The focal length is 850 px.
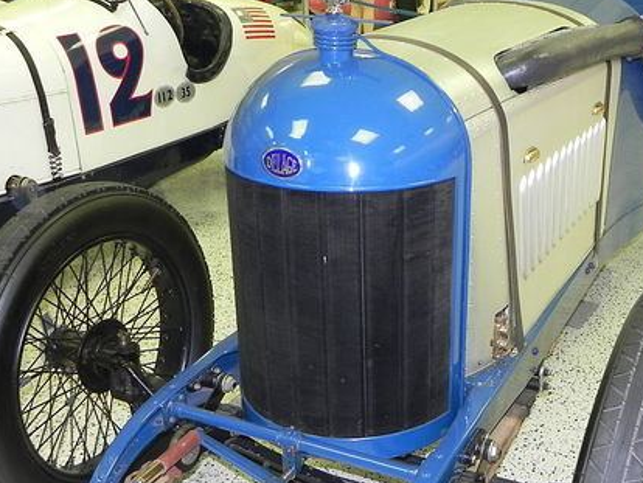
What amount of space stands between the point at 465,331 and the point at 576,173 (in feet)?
2.61

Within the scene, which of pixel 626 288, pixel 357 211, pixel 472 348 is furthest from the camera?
pixel 626 288

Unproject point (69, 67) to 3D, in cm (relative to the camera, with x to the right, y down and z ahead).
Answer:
(-100, -69, 361)

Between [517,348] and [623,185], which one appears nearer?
[517,348]

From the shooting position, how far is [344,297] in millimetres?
1693

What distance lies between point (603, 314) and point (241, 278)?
195 cm

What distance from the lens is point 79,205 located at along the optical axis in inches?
83.1

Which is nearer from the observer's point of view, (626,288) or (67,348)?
(67,348)

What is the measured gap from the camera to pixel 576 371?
9.48 ft

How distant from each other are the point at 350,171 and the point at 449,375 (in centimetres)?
55

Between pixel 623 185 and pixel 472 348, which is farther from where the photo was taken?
pixel 623 185

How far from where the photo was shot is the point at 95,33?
149 inches

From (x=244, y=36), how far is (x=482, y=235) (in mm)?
2948

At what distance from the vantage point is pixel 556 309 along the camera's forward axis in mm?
2356

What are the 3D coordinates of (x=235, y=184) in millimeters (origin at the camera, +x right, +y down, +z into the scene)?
(-170, -115, 1764)

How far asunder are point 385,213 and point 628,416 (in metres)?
0.58

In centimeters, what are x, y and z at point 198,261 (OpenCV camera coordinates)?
(-33, 6, 241)

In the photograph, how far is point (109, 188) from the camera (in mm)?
2192

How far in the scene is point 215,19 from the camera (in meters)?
4.49

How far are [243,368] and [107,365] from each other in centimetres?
45

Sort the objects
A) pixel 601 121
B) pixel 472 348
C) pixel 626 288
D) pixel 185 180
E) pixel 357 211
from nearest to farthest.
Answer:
pixel 357 211 → pixel 472 348 → pixel 601 121 → pixel 626 288 → pixel 185 180

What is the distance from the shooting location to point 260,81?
5.90ft

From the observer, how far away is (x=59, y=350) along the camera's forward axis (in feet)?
7.23
